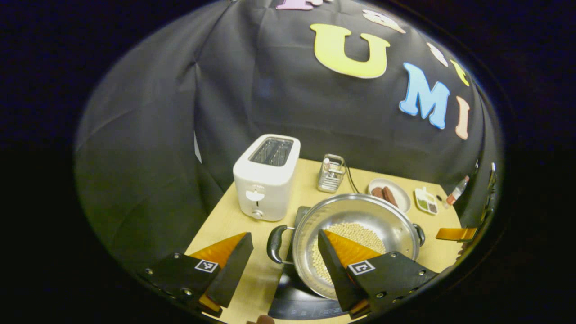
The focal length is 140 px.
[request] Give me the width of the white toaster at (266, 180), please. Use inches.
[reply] 5.0in
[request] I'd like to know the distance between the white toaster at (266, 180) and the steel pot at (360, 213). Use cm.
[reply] 24.0cm
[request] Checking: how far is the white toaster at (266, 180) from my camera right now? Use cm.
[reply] 27.4cm
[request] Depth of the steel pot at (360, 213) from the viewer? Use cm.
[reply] 29.7cm
